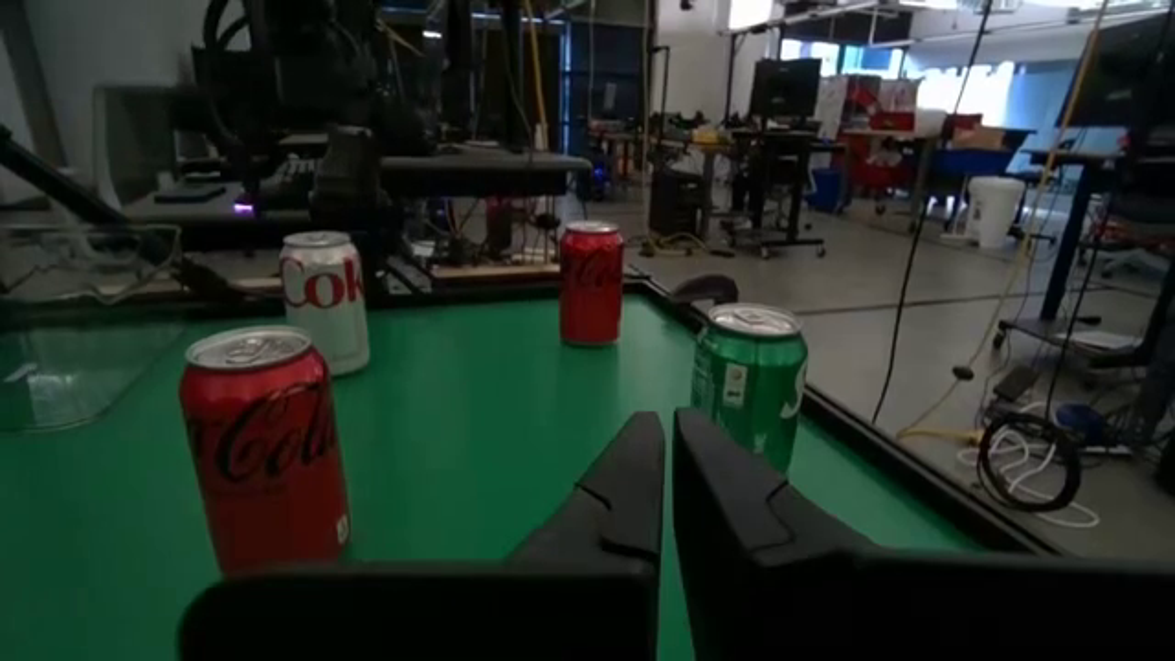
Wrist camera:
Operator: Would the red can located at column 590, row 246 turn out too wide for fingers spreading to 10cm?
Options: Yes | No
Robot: No
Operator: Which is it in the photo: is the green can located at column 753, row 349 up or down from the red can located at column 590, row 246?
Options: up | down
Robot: down
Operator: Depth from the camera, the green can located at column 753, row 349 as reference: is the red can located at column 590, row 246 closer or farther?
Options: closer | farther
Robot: farther
